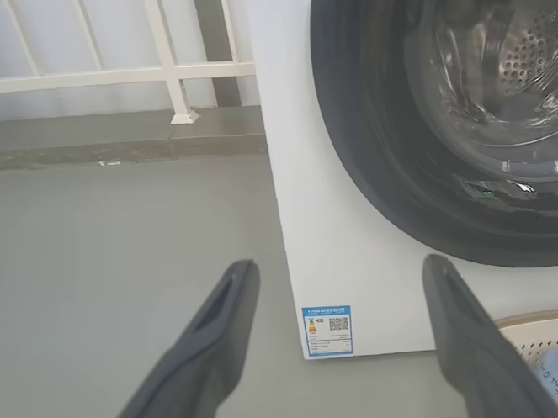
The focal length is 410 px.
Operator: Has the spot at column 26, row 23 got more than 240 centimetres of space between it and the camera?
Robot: nope
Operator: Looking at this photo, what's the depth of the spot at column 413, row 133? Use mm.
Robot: 385 millimetres
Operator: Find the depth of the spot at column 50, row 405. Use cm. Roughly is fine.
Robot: 63 centimetres
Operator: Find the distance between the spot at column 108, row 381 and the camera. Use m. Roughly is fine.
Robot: 0.64 metres
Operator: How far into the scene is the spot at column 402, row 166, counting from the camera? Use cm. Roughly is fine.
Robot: 39 centimetres
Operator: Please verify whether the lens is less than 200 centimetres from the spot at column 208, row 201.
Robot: yep
